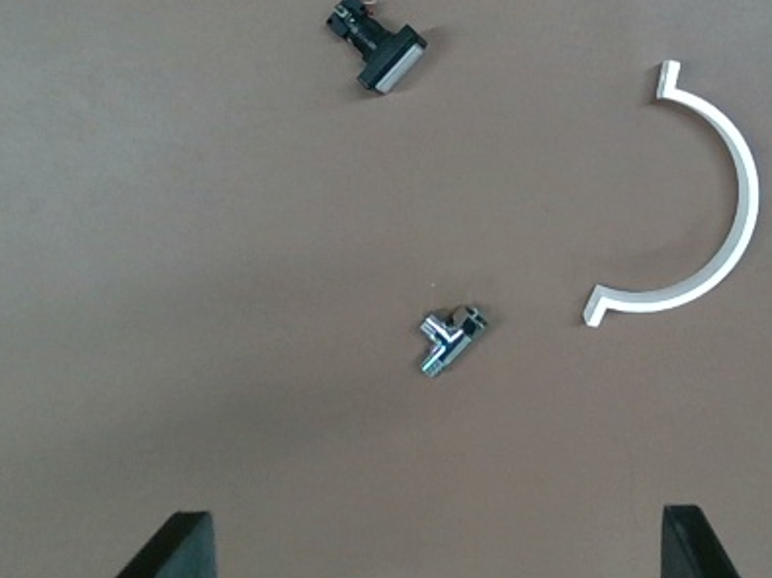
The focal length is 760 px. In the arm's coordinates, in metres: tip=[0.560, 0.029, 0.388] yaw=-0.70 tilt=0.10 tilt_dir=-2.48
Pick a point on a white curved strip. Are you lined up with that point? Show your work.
White curved strip: pixel (608, 299)
Going straight down, the gripper lands at: (487, 223)
Error right in the image ≈ 0.085 m
Error up in the image ≈ -0.054 m
Image right, in the arm's axes = (cos(yaw), sin(yaw)) = (cos(-0.70), sin(-0.70)) = (0.765, -0.644)
Image up, in the arm's axes = (-sin(yaw), cos(yaw)) = (0.644, 0.765)
Move = error right × image right + error up × image up = 0.085 × (0.765, -0.644) + (-0.054) × (0.644, 0.765) = (0.030, -0.096) m
New position = tip + move = (0.560, 0.029) + (0.030, -0.096) = (0.590, -0.067) m
Length of the move = √(0.030² + (-0.096)²) = 0.101 m
Lined up (within 0.02 m)? 0.101 ≥ 0.02, so no
